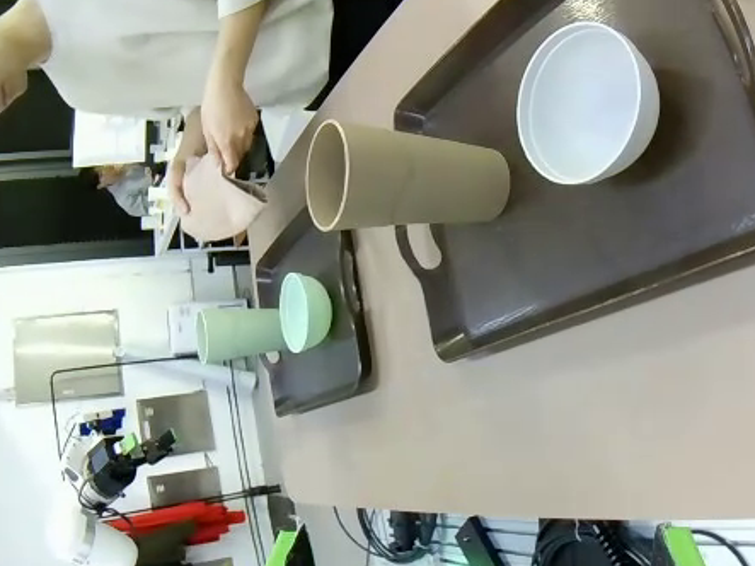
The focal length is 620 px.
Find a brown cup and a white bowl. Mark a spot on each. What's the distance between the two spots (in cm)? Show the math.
Brown cup: at (370, 178), depth ≈ 43.6 cm
White bowl: at (590, 96), depth ≈ 42.6 cm
Gap across the image ≈ 17.4 cm
Depth gap = 43.6 - 42.6 = 1.0 cm
Straight-line distance = √(gap across the image² + depth gap²) = √(17.4² + 1.0²) = 17.4 cm
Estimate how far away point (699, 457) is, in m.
0.405
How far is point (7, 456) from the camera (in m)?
3.086
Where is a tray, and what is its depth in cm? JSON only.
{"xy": [575, 251], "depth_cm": 47.8}
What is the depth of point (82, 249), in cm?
337.2
